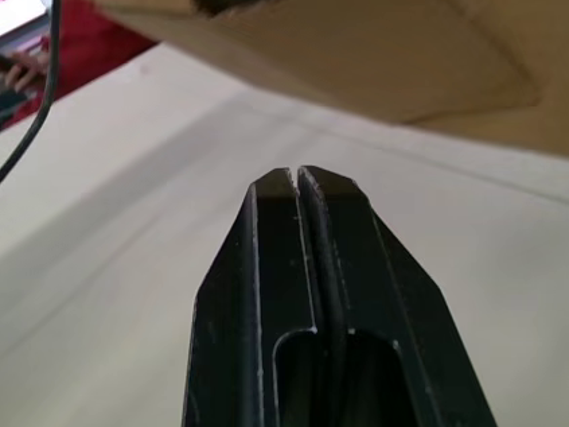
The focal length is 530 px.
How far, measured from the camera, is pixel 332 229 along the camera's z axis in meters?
0.072

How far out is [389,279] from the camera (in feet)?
0.221

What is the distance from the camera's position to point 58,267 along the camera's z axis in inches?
15.24

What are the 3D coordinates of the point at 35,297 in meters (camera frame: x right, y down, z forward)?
(-0.176, 0.059, 0.368)

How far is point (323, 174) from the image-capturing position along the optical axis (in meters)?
0.085

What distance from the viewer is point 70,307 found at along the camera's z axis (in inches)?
13.69

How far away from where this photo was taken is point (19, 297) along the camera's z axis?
1.225 feet

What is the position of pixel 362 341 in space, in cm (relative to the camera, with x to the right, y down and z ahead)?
(0.9, 1.4, 6.2)

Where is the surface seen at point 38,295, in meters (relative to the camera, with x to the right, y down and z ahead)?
(-0.174, 0.058, 0.368)

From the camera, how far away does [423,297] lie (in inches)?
2.62

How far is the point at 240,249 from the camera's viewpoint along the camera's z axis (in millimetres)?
71

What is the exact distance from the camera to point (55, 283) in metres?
0.373
